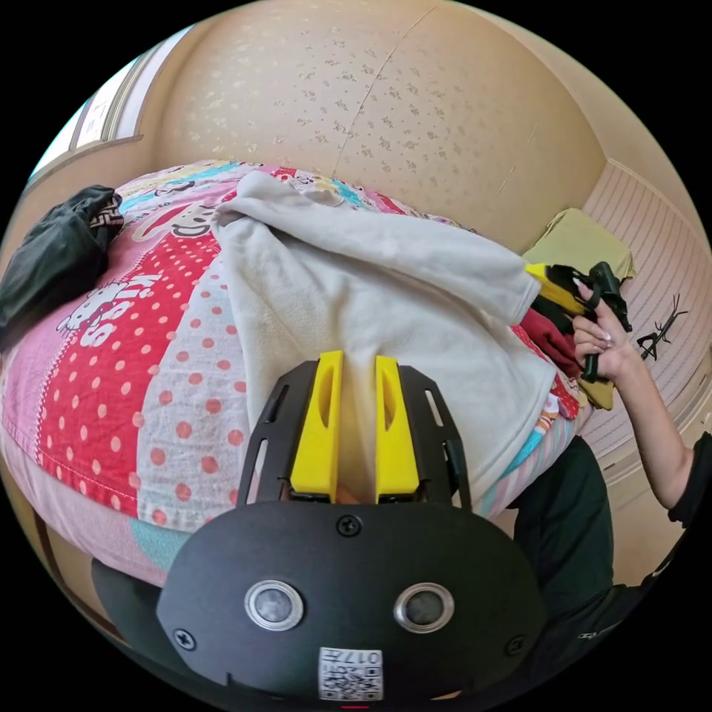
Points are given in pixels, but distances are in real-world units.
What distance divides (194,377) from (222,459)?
0.158 ft

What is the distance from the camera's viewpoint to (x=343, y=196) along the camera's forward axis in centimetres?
73.4

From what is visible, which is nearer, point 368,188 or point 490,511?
point 490,511

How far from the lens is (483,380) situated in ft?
0.648

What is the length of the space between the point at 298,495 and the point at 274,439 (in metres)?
0.024

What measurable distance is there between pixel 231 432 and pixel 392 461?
79 millimetres

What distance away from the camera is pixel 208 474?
0.077 metres

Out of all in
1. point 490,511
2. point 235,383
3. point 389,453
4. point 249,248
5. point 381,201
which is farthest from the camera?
point 381,201

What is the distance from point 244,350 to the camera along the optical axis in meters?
0.112

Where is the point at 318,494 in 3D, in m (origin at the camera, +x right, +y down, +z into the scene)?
(-0.013, 0.043, 0.060)

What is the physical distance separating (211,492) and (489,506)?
0.223 m

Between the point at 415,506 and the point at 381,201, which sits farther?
the point at 381,201

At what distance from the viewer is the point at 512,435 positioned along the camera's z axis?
0.162m

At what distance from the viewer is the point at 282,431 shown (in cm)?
7.8

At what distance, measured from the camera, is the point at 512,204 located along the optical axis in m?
1.228

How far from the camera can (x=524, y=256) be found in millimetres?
1606

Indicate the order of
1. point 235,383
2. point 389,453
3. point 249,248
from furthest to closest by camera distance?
1. point 249,248
2. point 235,383
3. point 389,453

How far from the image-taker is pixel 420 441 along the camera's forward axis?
0.076 meters

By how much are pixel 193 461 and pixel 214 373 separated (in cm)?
5.0

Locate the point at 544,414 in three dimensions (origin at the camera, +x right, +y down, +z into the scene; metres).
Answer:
(0.240, 0.066, 0.203)

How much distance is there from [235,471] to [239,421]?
25mm

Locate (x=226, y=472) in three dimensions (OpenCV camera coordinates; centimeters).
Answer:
(-6.4, 5.2, 8.1)

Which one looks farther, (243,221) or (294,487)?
(243,221)
